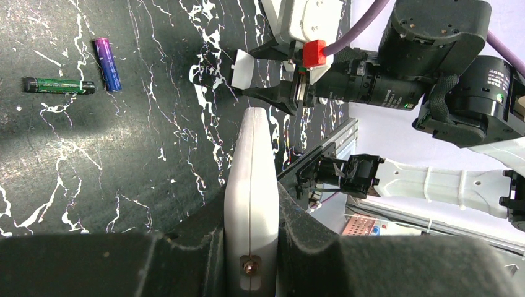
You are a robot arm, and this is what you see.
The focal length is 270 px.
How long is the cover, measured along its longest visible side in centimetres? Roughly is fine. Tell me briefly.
About 5 cm, I think.

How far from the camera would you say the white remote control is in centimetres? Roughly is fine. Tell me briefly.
Estimated at 11 cm.

